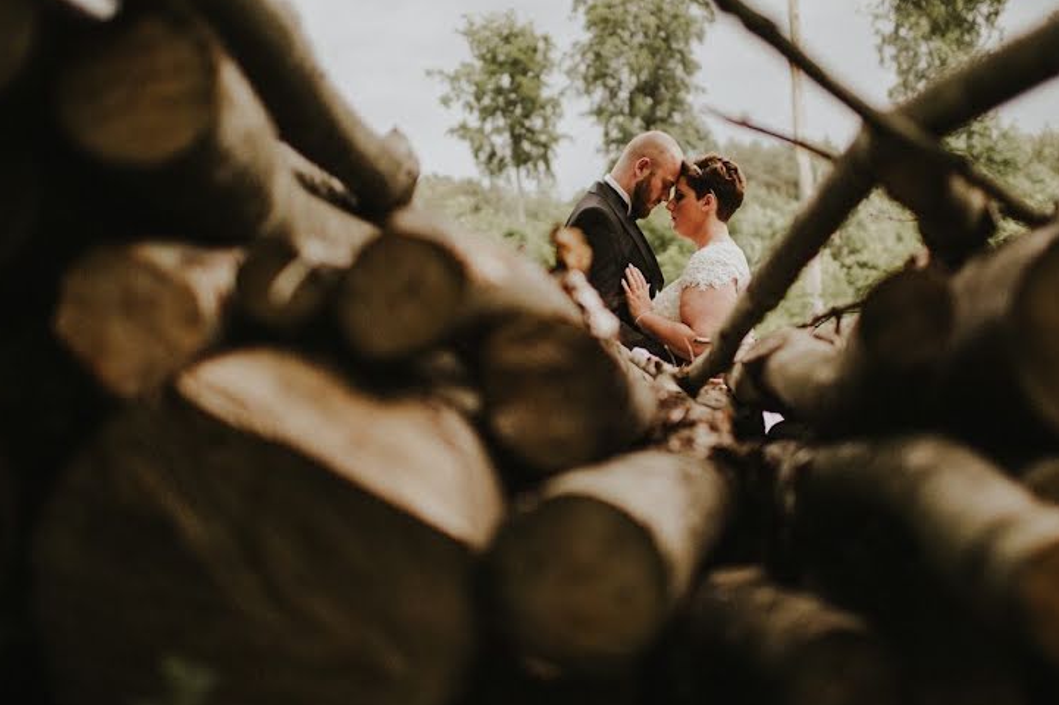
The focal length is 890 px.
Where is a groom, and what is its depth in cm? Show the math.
Position in the image: (620, 228)
Edge pixels: (620, 340), (641, 134)
Apparent span = √((641 − 620)² + (340 − 134)²) = 207 px
True span ≈ 72.8 cm
Depth = focal length × true span / apparent span = 890 × 72.8 / 207 = 313.0 cm
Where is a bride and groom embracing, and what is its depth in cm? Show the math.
Position in the image: (635, 260)
Edge pixels: (655, 131), (679, 363)
Apparent span = √((679 − 655)² + (363 − 131)²) = 233 px
True span ≈ 77.4 cm
Depth = focal length × true span / apparent span = 890 × 77.4 / 233 = 295.6 cm
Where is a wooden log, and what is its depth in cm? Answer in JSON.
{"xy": [989, 541], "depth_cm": 91.1}
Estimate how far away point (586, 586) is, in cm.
100.1
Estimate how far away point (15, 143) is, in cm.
106.1
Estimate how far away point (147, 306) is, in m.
1.03
